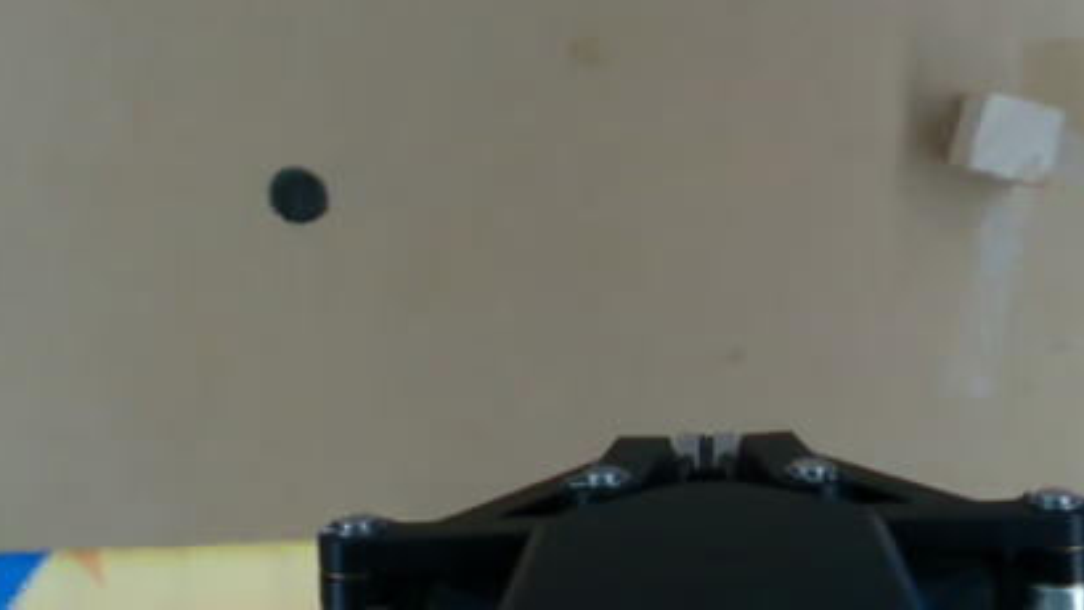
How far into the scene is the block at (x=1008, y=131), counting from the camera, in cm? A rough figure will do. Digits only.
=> 46
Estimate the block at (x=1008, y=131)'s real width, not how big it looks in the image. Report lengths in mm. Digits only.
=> 31
